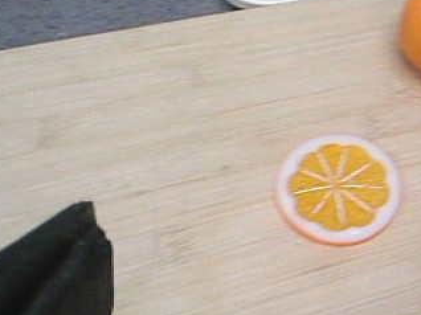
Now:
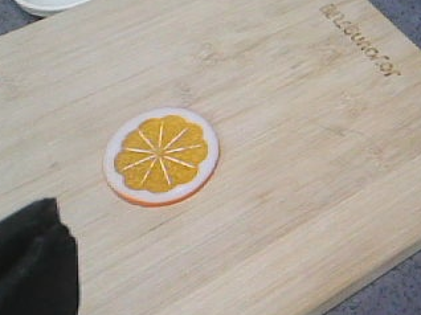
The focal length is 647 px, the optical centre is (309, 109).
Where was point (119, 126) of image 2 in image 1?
[299, 143]
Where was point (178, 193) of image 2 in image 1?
[349, 236]
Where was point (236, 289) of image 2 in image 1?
out of view
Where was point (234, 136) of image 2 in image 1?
[419, 188]
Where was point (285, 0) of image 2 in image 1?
out of view
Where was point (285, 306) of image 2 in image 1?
out of view
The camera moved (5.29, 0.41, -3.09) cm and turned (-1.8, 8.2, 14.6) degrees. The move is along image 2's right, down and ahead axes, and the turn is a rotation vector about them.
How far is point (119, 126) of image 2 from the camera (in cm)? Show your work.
Match in image 1: (299, 143)
Lens distortion: small
Corrected for the turn = (299, 143) rotated by (1.8, -8.2, -14.6) degrees = (213, 136)
Disparity in x = 213 - 119 = 94 px
Pixels from centre = 213 - 309 = -96 px
Depth = (focal length * move right - pixels from centre * move ahead) / disparity = (647 * 5.29 - (-96) * (-3.09)) / 94 = (3422.63 - 296.64) / 94 = 3125.99 / 94 = 33.3 cm
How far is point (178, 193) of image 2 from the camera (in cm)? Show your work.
Match in image 1: (349, 236)
Lens distortion: small
Corrected for the turn = (349, 236) rotated by (1.8, -8.2, -14.6) degrees = (285, 213)
Disparity in x = 285 - 178 = 107 px
Pixels from centre = 285 - 309 = -24 px
Depth = (focal length * move right - pixels from centre * move ahead) / disparity = (647 * 5.29 - (-24) * (-3.09)) / 107 = (3422.63 - 74.16) / 107 = 3348.47 / 107 = 31.3 cm
